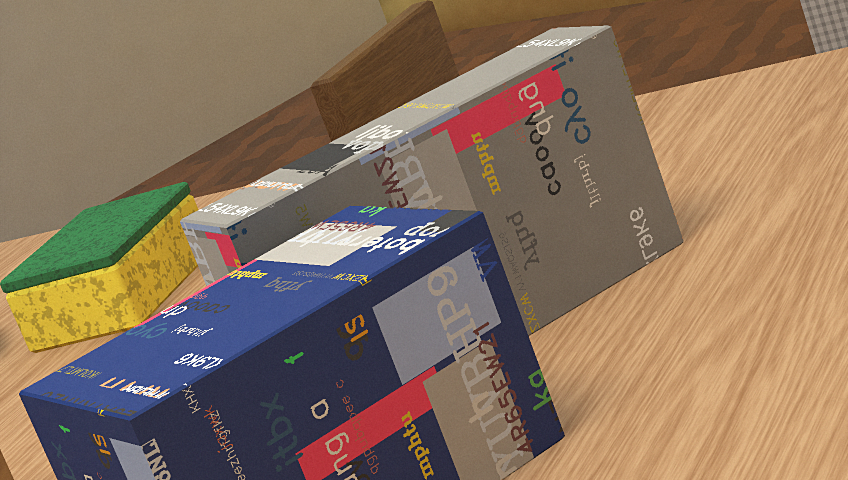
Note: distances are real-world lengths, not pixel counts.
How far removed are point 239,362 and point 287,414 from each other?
22 millimetres

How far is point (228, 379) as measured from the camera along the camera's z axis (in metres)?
0.55

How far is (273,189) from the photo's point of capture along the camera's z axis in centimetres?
66.6

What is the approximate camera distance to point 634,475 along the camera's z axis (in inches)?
22.61

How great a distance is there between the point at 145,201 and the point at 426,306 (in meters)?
0.39

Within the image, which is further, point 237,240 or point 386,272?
point 237,240

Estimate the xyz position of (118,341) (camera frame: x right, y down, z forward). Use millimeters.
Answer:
(-91, 30, 600)

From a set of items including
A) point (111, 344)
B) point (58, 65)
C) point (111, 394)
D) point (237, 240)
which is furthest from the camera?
point (58, 65)

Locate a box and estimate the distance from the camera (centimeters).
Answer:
(317, 367), 56.3 centimeters

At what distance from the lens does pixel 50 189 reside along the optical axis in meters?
4.49

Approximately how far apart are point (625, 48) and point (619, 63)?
3529 mm

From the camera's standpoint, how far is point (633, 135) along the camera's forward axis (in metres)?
0.73

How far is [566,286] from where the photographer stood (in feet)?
2.35

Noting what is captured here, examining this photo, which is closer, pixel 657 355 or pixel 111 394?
pixel 111 394

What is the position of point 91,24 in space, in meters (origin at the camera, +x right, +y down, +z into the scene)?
(-0.759, -0.492, 4.579)

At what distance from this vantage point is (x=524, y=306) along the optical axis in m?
0.71

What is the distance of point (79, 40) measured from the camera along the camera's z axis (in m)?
4.56

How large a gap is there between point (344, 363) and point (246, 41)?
14.307 ft
